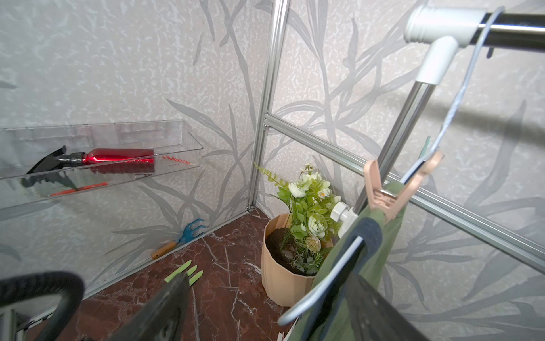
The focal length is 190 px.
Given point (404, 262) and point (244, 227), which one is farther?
point (244, 227)

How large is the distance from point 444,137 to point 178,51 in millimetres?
611

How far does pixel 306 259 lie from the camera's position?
515mm

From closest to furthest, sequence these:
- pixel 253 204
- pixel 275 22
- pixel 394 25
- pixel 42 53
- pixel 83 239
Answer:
pixel 42 53 < pixel 394 25 < pixel 83 239 < pixel 275 22 < pixel 253 204

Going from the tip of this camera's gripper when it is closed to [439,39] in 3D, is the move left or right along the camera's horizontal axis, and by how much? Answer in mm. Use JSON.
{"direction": "right", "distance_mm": 158}

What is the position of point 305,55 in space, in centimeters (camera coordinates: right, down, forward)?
(11.5, -31.9, 56.2)

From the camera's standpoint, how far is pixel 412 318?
0.53 meters

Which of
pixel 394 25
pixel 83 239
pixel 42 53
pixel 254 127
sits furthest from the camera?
pixel 254 127

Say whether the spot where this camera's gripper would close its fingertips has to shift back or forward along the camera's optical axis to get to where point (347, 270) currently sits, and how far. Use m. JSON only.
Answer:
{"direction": "forward", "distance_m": 0.036}

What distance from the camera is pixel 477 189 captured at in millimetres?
382

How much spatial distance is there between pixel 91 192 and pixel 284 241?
0.50 metres

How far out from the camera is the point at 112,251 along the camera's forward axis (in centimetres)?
55.9

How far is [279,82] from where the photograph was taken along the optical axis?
2.126 feet

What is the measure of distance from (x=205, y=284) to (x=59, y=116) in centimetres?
50.6

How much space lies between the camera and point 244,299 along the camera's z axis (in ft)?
1.82

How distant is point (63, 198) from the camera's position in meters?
0.43

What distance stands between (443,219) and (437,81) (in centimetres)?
35.3

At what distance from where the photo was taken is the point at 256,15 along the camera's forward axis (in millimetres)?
537

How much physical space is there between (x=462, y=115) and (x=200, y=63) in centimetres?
58.8

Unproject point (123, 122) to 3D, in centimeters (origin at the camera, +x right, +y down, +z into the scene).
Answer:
(-32.8, -10.6, 43.8)

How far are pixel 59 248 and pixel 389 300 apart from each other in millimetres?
892

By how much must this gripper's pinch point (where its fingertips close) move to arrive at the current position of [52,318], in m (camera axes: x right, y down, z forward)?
(-0.137, 0.036, 0.026)

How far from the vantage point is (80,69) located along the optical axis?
0.35 metres

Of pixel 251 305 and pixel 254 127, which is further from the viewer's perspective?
pixel 254 127

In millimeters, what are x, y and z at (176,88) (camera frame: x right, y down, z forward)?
(-227, -196, 483)

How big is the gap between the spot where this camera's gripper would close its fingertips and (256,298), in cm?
55.3
